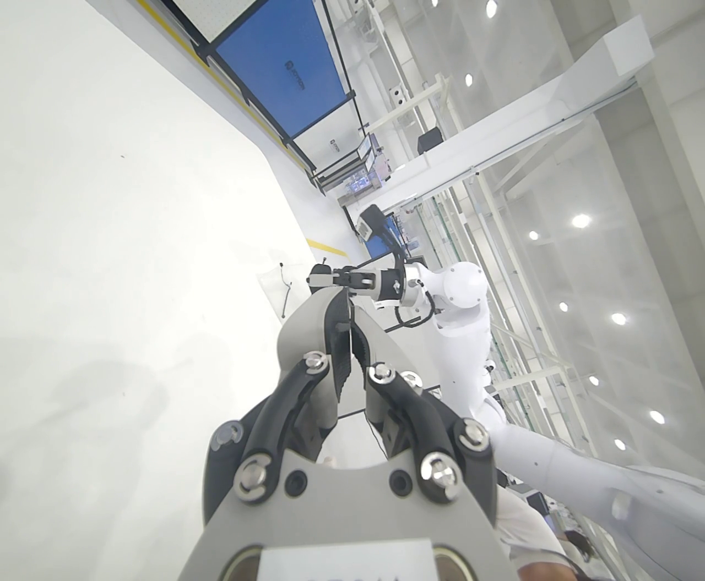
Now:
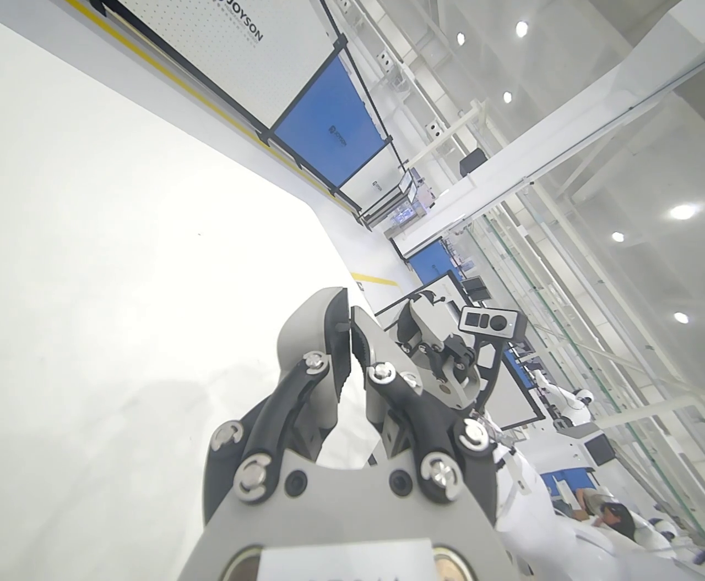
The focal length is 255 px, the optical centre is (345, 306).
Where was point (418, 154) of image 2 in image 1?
[380, 119]
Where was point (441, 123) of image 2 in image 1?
[405, 91]
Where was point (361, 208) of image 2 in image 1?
[316, 167]
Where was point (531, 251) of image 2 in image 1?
[467, 238]
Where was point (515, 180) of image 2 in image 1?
[464, 167]
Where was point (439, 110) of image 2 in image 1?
[404, 75]
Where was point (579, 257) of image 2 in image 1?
[502, 248]
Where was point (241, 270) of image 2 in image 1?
[180, 210]
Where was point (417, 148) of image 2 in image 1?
[378, 112]
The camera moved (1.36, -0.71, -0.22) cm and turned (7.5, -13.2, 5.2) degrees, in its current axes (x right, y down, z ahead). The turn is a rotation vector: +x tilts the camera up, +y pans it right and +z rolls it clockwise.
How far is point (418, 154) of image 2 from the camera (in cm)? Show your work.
Same point in image 1: (380, 119)
Lens distortion: small
Without the rotation = (380, 119) rotated by (-7.5, 13.2, -5.2) degrees = (422, 154)
Shift in x = 422 − 418 = 4 px, too small to triangulate
Depth by eye ≈ 381.5 cm
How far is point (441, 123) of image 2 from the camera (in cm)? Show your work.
Same point in image 1: (405, 91)
Lens distortion: small
Without the rotation = (405, 91) rotated by (-7.5, 13.2, -5.2) degrees = (444, 123)
Shift in x = 444 − 441 = 3 px, too small to triangulate
Depth by eye ≈ 372.0 cm
